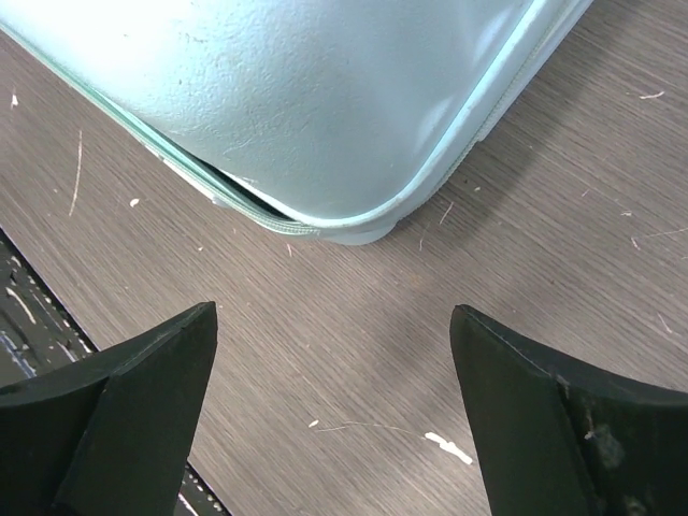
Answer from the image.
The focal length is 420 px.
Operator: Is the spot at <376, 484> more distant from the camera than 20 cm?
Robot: Yep
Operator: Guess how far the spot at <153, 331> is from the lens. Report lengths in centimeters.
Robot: Estimated at 11.5 cm.
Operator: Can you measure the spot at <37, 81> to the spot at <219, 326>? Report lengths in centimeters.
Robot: Just about 31.3 cm.
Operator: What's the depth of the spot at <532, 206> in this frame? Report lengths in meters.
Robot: Roughly 0.265 m from the viewpoint.
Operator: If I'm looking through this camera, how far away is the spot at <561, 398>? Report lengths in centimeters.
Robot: I'd estimate 7.6 cm.
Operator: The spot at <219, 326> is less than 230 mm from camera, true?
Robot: Nope
